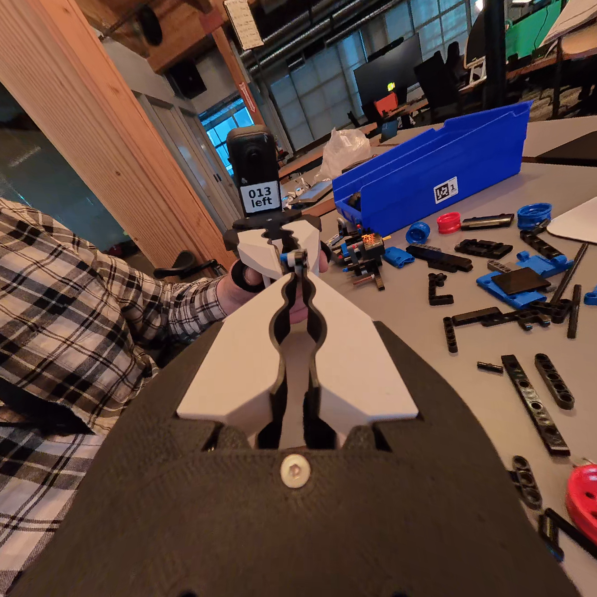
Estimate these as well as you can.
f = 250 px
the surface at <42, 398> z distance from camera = 23.7cm
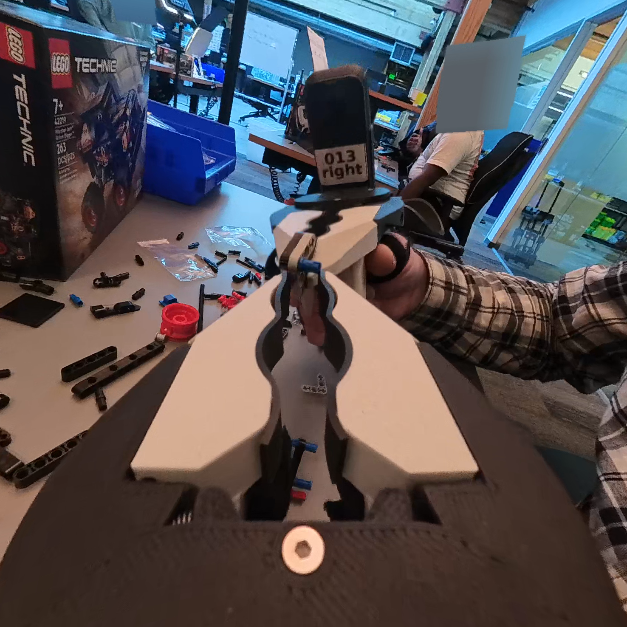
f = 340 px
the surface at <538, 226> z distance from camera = 406.7cm
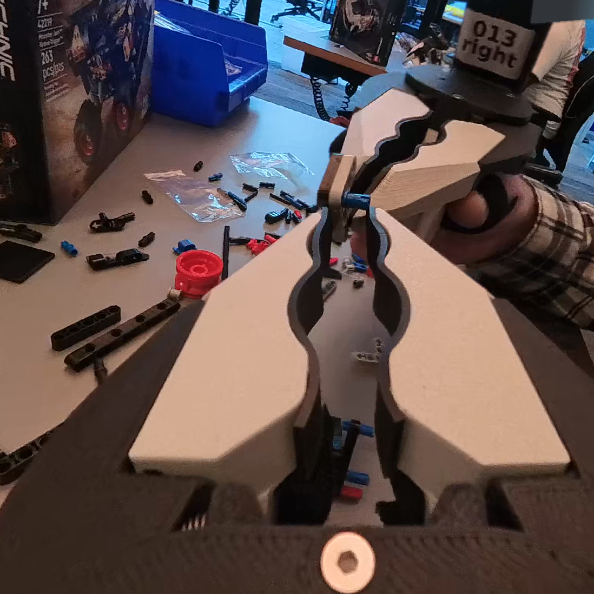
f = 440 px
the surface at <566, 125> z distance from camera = 168.2cm
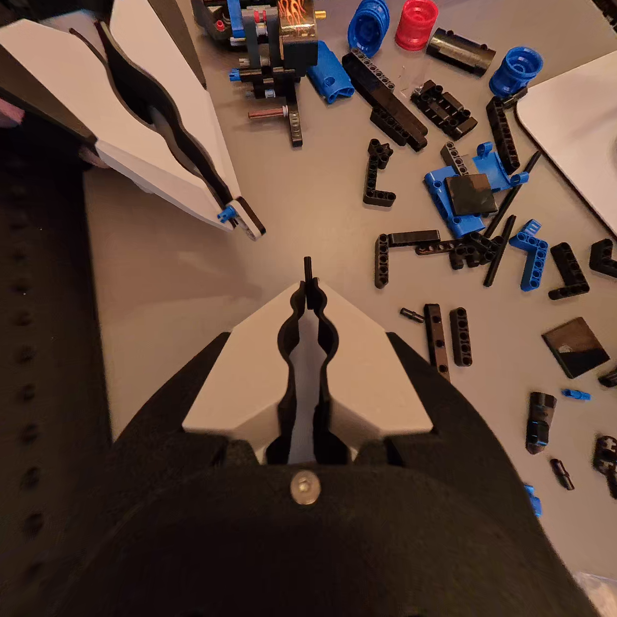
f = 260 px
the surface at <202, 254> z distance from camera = 18.7cm
